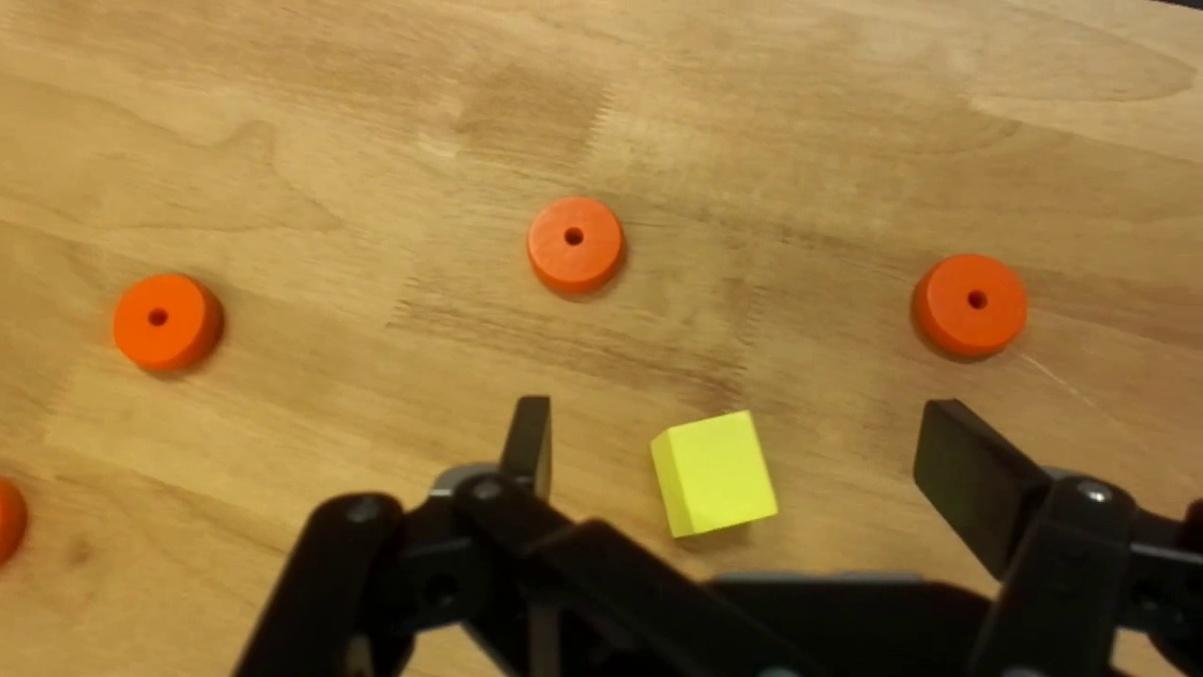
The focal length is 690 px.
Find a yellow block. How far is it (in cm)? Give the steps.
Location: (716, 487)
Opposite edges: (700, 421), (726, 526)
Size in the image = √((726 − 700)² + (526 − 421)²) = 108 px
Real size ≈ 3.3 cm
Depth = focal length × real size / size in the image = 690 × 3.3 / 108 = 21.1 cm
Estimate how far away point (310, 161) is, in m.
0.284
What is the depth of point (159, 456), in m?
0.255
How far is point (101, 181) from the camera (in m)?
0.286
